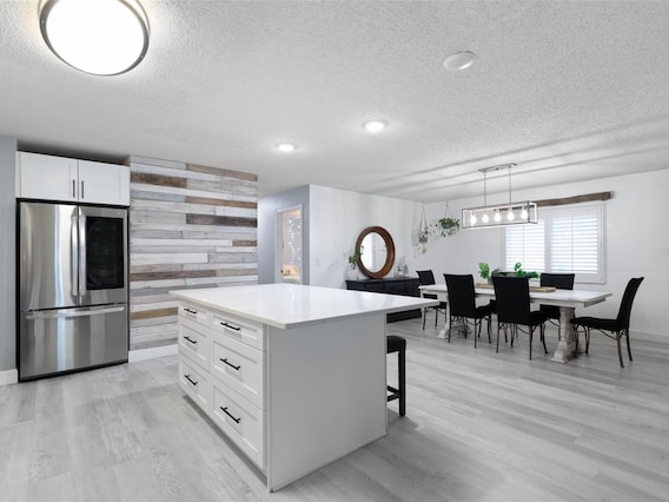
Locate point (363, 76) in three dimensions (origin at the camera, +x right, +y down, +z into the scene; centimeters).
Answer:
(19, -115, 229)

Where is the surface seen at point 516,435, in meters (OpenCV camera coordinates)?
(1.20, 1.22, 2.35)

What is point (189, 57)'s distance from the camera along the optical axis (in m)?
2.04

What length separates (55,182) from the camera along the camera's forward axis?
3.50 meters

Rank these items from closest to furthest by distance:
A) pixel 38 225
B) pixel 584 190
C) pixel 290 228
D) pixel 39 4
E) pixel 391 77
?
pixel 39 4 → pixel 391 77 → pixel 38 225 → pixel 584 190 → pixel 290 228

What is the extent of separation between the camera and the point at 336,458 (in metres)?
2.03

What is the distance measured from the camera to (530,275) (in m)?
4.54

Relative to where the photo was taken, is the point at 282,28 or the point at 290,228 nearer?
the point at 282,28

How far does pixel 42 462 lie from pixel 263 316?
165cm

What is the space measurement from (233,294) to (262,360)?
43.4 inches

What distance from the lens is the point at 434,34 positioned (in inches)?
73.7

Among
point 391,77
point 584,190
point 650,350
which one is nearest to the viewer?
point 391,77

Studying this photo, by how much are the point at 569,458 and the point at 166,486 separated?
7.44 feet

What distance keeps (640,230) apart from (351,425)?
5.34m

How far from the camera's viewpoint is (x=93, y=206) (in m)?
3.68

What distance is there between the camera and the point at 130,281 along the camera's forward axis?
12.8 feet

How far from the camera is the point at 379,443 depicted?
2.23 m

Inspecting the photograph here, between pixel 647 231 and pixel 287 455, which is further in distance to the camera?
pixel 647 231

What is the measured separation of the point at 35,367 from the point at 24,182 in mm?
1809

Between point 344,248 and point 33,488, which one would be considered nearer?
point 33,488

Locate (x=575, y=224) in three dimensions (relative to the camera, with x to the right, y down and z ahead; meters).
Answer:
(3.82, -0.42, 5.66)

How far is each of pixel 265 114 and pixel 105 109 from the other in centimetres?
126

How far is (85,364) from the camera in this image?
11.7 ft
